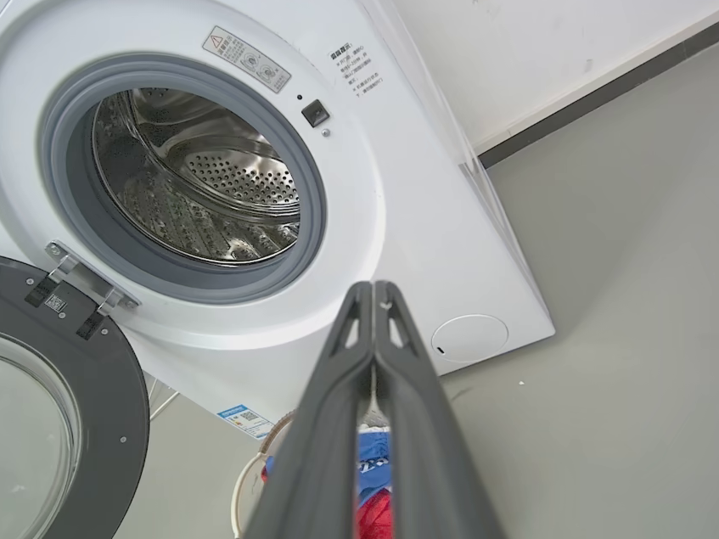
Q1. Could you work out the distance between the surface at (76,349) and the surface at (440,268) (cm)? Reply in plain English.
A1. The surface at (76,349) and the surface at (440,268) are 49 cm apart.

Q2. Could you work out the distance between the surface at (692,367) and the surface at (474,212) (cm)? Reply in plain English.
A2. The surface at (692,367) and the surface at (474,212) are 34 cm apart.

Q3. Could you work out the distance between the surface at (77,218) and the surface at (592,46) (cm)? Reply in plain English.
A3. The surface at (77,218) and the surface at (592,46) are 101 cm apart.

